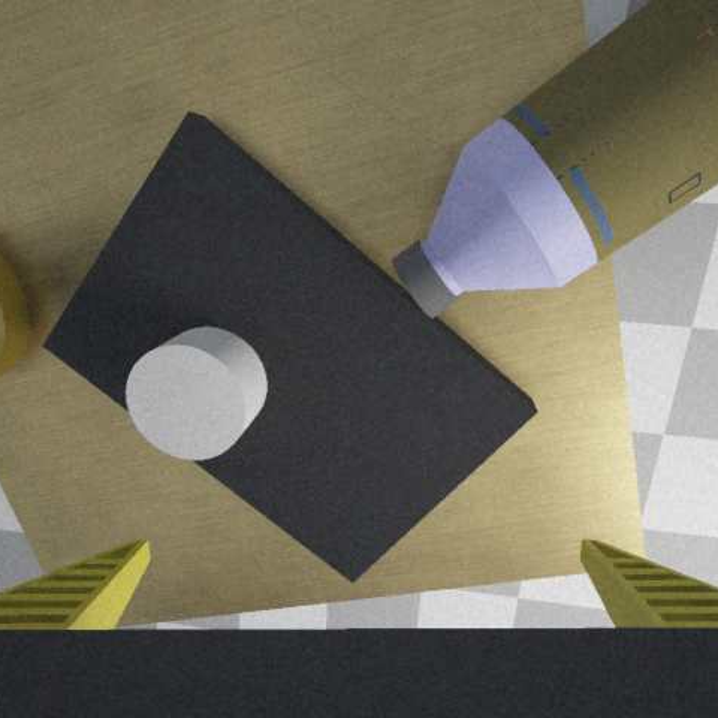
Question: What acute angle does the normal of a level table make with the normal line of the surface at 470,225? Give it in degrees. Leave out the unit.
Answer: 40

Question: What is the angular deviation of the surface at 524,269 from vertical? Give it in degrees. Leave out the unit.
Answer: 44

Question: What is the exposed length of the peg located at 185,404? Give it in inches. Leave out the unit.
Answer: 1.2

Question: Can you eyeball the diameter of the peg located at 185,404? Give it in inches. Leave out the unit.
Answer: 2.2

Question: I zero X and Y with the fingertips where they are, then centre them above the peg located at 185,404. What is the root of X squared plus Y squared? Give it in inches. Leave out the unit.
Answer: 3.7

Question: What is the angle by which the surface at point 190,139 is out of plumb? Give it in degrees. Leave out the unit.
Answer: 90

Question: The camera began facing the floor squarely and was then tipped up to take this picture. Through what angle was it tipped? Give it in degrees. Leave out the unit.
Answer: 20

